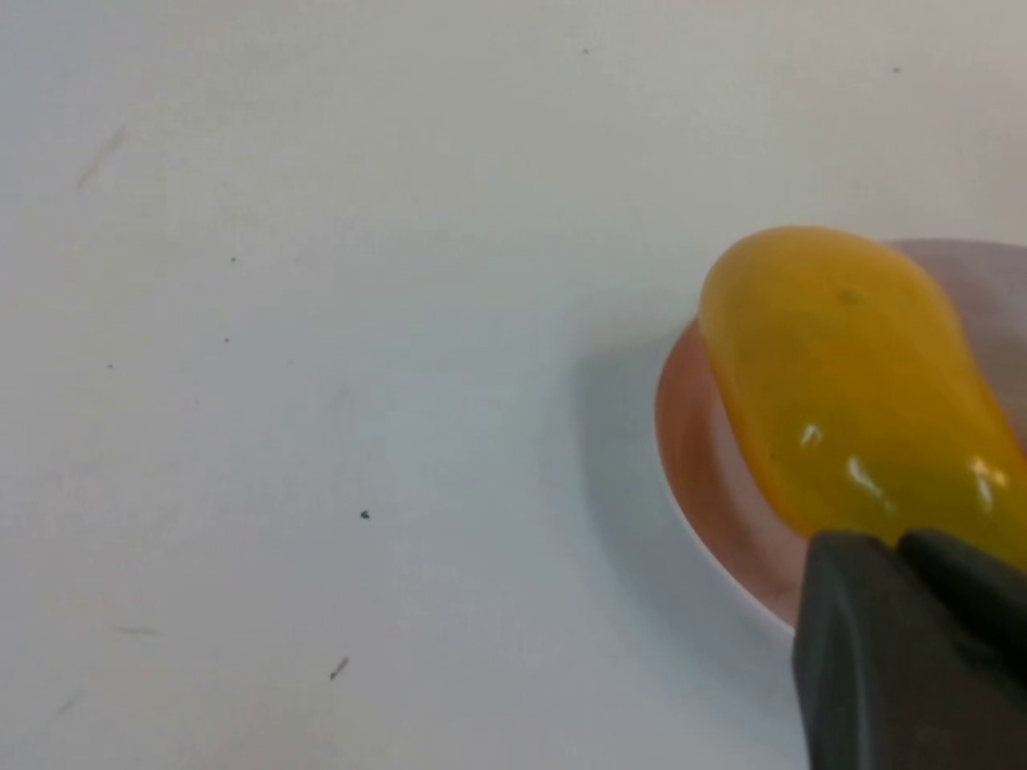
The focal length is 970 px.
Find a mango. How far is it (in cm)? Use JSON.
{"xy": [852, 385], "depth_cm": 22.2}
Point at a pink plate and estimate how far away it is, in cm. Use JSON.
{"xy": [706, 483], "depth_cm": 27.9}
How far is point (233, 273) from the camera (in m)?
0.377
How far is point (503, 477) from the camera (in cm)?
29.0
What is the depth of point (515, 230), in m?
0.390
